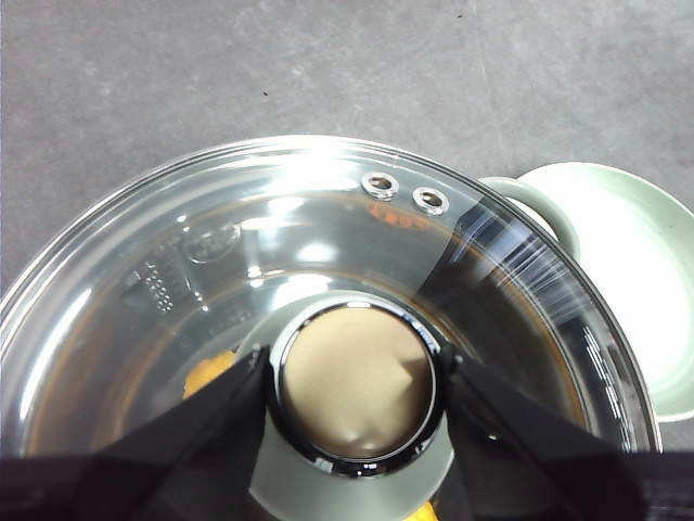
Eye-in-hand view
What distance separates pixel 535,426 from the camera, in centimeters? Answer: 8.8 cm
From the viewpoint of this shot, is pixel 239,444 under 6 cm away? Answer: Nope
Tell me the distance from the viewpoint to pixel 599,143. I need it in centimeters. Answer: 45.6 cm
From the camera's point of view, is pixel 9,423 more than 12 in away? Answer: Nope
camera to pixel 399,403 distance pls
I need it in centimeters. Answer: 11.8 cm
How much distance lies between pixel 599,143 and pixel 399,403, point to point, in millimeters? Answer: 424 mm
